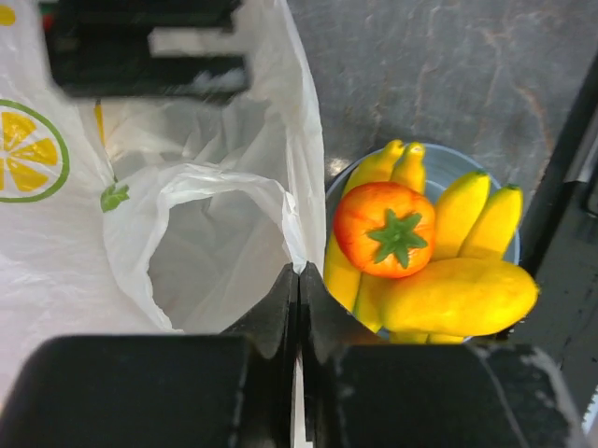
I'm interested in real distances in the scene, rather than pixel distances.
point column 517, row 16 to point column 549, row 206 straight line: 19.7 cm
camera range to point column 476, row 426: 2.9 cm
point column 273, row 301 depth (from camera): 10.2 cm
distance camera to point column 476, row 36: 36.0 cm
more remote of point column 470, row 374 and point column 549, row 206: point column 549, row 206
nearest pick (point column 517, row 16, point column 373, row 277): point column 373, row 277
